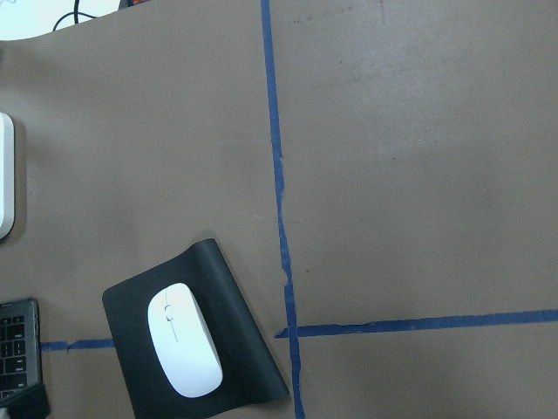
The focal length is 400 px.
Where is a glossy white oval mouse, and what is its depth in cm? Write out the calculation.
Pixel: (180, 336)
Edge pixels: (161, 291), (204, 395)
Size in pixels = √((204 - 161)² + (395 - 291)²) = 113 px
Physical size ≈ 11.1 cm
Depth = focal length · physical size / size in pixels = 400 · 11.1 / 113 = 39.3 cm
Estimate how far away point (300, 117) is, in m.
0.424
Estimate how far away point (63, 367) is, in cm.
46.1
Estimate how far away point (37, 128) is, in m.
0.520
